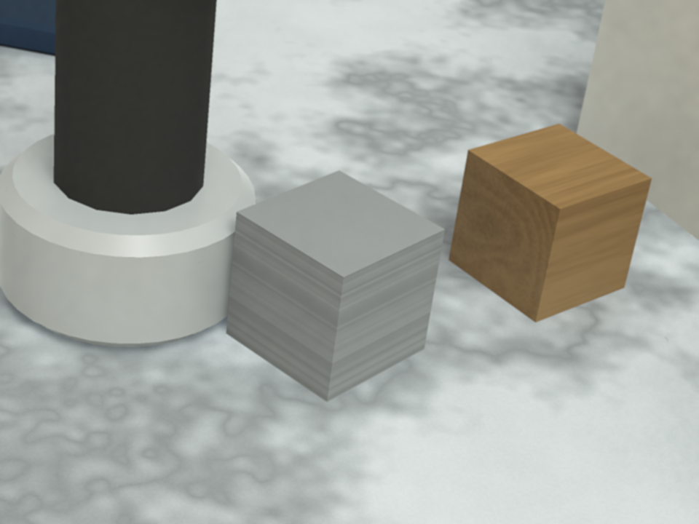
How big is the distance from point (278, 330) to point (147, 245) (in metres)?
0.041

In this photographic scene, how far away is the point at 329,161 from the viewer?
50.4 cm

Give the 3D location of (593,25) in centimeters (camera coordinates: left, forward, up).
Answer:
(-10.3, 63.4, 10.0)

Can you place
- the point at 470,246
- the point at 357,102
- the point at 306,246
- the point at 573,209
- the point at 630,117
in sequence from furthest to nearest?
the point at 357,102
the point at 630,117
the point at 470,246
the point at 573,209
the point at 306,246

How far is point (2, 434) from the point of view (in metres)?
0.367

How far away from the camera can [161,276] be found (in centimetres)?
38.9

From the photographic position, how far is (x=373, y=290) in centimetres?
38.5

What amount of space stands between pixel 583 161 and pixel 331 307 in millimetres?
105

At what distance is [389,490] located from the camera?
0.365m

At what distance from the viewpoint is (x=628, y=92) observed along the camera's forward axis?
50.5cm

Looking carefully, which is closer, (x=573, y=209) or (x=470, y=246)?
(x=573, y=209)

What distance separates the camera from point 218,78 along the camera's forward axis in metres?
0.549

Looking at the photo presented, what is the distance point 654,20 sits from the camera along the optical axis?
488 mm

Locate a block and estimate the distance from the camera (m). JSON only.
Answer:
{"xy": [332, 282], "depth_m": 0.376}

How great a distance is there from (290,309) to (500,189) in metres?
0.079

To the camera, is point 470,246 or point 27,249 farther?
point 470,246

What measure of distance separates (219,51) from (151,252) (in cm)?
20.0

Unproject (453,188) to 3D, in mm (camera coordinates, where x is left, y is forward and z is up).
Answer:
(-35, 499, 24)
